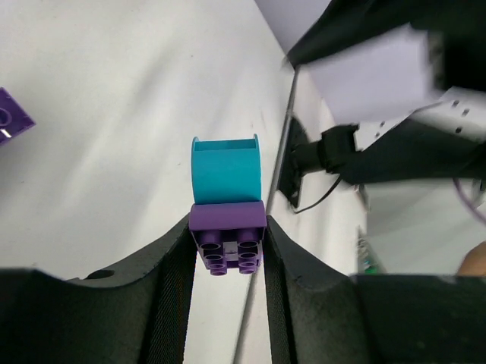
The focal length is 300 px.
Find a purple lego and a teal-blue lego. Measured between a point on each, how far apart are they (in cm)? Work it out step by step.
Purple lego: pixel (226, 230), depth ≈ 12.2 cm
Teal-blue lego: pixel (225, 166), depth ≈ 13.5 cm
Offset in the image plane ≈ 2.7 cm
Depth offset = 13.5 − 12.2 = 1.3 cm
Total distance = √(offset in the image plane² + depth offset²) = √(2.7² + 1.3²) = 3.0 cm
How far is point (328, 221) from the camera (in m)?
0.76
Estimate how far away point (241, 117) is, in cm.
49.5
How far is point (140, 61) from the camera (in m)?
0.34
